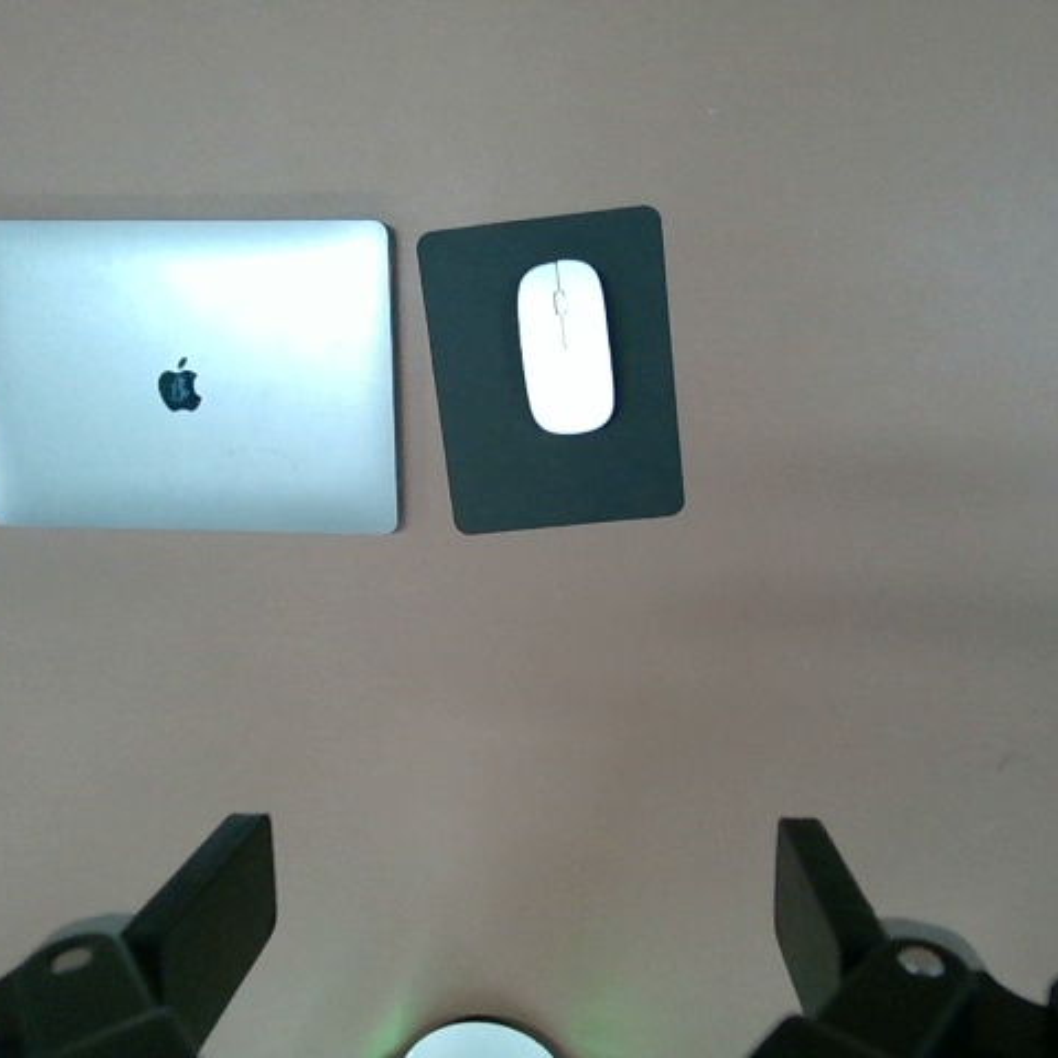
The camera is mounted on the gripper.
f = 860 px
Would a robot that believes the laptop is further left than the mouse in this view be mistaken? no
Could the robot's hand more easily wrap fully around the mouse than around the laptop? yes
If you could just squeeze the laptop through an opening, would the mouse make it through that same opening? yes
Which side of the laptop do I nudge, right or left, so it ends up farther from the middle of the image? right
